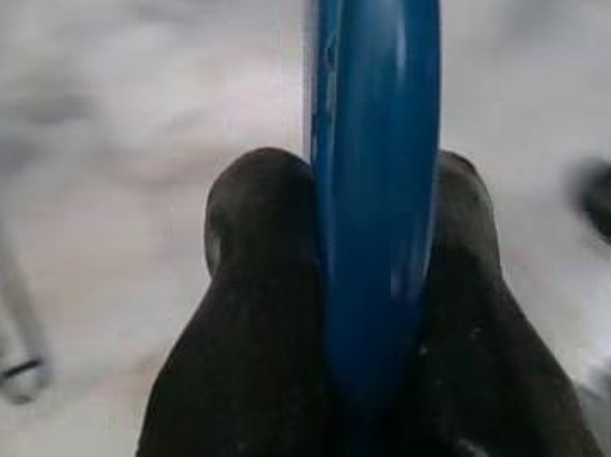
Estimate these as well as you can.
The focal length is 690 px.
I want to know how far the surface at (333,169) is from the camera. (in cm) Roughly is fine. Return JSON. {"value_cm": 6}
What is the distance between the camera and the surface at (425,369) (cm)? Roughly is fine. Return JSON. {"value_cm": 6}
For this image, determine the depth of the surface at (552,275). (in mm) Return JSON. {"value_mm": 703}
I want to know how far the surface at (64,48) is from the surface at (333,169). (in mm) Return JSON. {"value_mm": 834}
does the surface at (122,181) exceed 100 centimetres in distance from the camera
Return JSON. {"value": false}
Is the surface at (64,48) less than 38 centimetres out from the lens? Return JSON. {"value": false}
